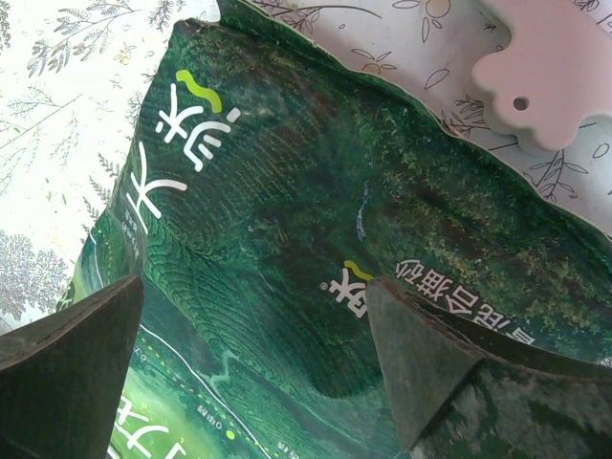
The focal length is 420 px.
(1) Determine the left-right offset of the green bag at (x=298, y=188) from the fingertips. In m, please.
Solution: Best guess: 0.017 m to the right.
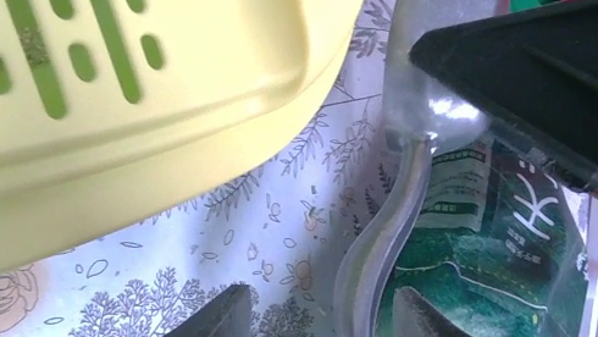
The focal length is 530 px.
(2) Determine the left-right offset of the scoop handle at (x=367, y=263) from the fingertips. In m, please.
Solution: Best guess: 0.015 m to the right.
